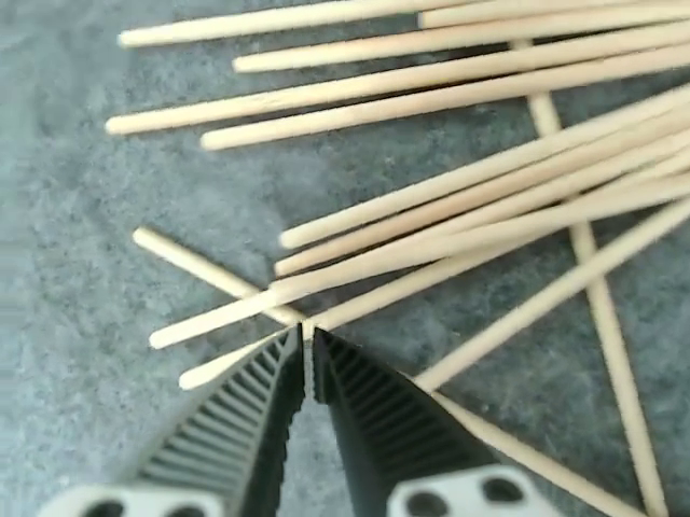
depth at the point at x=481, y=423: 5.9 inches
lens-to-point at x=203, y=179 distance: 6.1 inches
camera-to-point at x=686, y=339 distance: 5.8 inches
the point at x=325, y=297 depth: 6.1 inches
